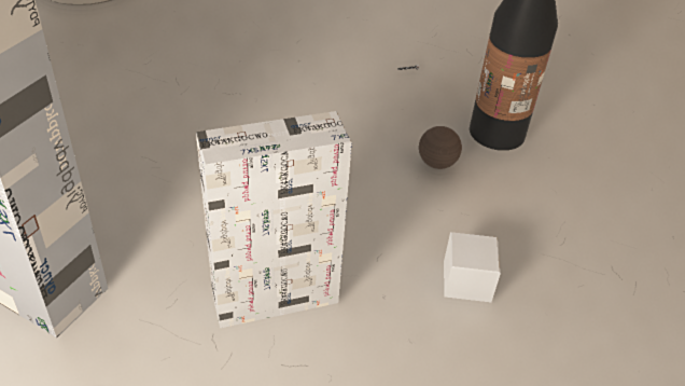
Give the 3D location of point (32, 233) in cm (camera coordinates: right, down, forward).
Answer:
(-21.2, 2.8, 49.9)

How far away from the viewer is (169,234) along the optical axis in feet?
2.151

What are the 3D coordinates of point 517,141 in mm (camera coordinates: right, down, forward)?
(181, -53, 761)

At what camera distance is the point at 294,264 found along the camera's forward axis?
1.837 ft

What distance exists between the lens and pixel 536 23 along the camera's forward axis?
66.3 centimetres

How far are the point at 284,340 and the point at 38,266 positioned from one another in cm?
19.3

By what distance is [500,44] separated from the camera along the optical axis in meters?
0.688

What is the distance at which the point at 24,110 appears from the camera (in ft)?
1.469

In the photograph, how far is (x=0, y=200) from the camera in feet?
1.547

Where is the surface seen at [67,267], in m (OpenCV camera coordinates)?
(-0.206, 0.056, 0.548)

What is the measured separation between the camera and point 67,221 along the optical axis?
20.74 inches

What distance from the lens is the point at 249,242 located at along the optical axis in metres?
0.527

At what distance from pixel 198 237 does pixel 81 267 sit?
4.63 inches

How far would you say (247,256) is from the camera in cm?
53.7
